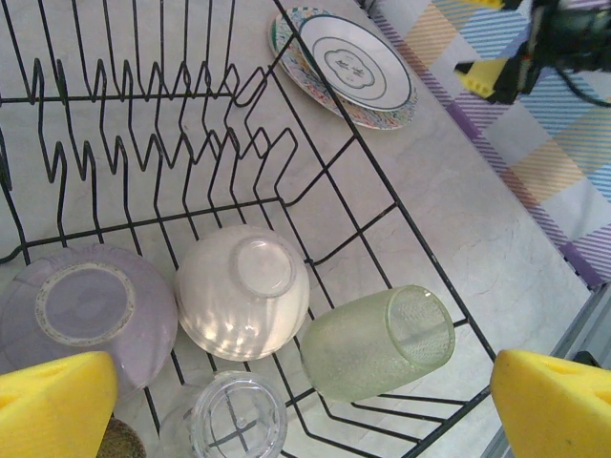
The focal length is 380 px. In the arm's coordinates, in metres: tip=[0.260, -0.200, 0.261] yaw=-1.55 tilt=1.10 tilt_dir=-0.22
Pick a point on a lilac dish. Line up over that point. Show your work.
Lilac dish: at (87, 309)
Going straight down, the gripper lands at: (193, 430)
Error right in the picture ≈ -0.069 m
Error up in the picture ≈ 0.059 m
Picture right, in the arm's axes = (cos(yaw), sin(yaw)) = (cos(-1.55), sin(-1.55)) = (0.021, -1.000)
Picture up, in the arm's axes = (-sin(yaw), cos(yaw)) = (1.000, 0.021)
Move = error right * picture right + error up * picture up = -0.069 * (0.021, -1.000) + 0.059 * (1.000, 0.021) = (0.058, 0.070) m
Target = tip + move = (0.260, -0.200) + (0.058, 0.070) = (0.318, -0.130) m
Length of the move = sqrt(0.058^2 + 0.070^2) = 0.091 m
Already lined up (within 0.02 m)? 0.091 >= 0.02, so no
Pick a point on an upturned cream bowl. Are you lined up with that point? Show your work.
Upturned cream bowl: at (241, 291)
Going straight down, the gripper lands at: (193, 430)
Error right in the picture ≈ 0.022 m
Error up in the picture ≈ 0.090 m
Picture right, in the arm's axes = (cos(yaw), sin(yaw)) = (cos(-1.55), sin(-1.55)) = (0.021, -1.000)
Picture up, in the arm's axes = (-sin(yaw), cos(yaw)) = (1.000, 0.021)
Move = error right * picture right + error up * picture up = 0.022 * (0.021, -1.000) + 0.090 * (1.000, 0.021) = (0.090, -0.020) m
Target = tip + move = (0.260, -0.200) + (0.090, -0.020) = (0.350, -0.220) m
Length of the move = sqrt(0.090^2 + (-0.020)^2) = 0.092 m
Lined up (within 0.02 m)? 0.092 >= 0.02, so no
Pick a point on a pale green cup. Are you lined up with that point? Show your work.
Pale green cup: at (377, 344)
Going straight down, the gripper lands at: (193, 430)
Error right in the picture ≈ 0.107 m
Error up in the picture ≈ 0.051 m
Picture right, in the arm's axes = (cos(yaw), sin(yaw)) = (cos(-1.55), sin(-1.55)) = (0.021, -1.000)
Picture up, in the arm's axes = (-sin(yaw), cos(yaw)) = (1.000, 0.021)
Move = error right * picture right + error up * picture up = 0.107 * (0.021, -1.000) + 0.051 * (1.000, 0.021) = (0.053, -0.106) m
Target = tip + move = (0.260, -0.200) + (0.053, -0.106) = (0.313, -0.306) m
Length of the move = sqrt(0.053^2 + (-0.106)^2) = 0.119 m
Lined up (within 0.02 m)? 0.119 >= 0.02, so no
